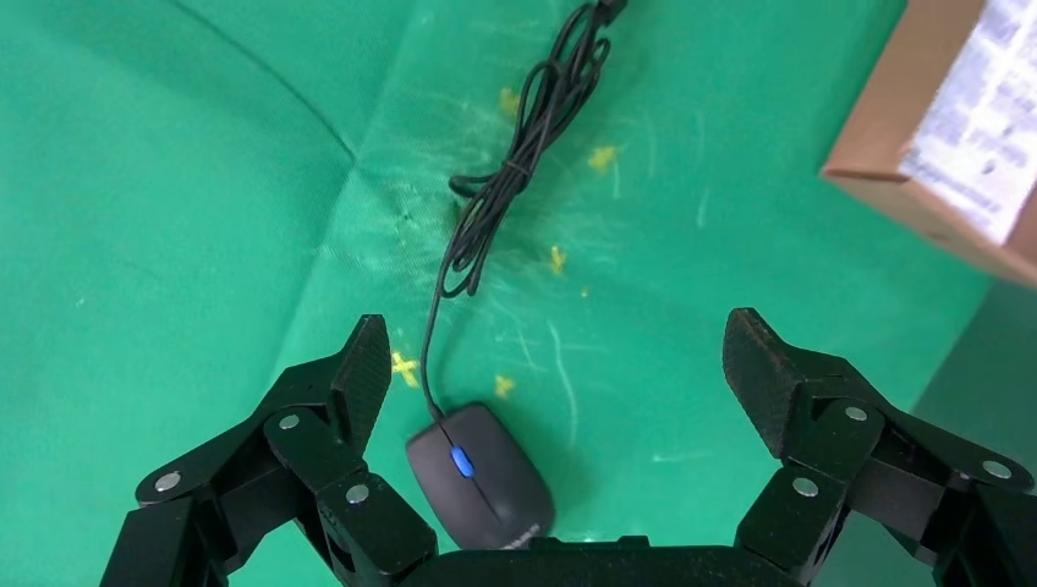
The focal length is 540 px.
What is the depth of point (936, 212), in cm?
31.0
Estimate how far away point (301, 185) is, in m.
0.25
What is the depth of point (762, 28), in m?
0.28
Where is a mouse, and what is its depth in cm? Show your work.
Pixel: (479, 478)
Opposite edges: (435, 513), (525, 453)
Span in the image = √((525 − 435)² + (513 − 453)²) = 108 px
Physical span ≈ 6.1 cm
Depth = focal length × physical span ÷ span in the image = 540 × 6.1 ÷ 108 = 30.5 cm
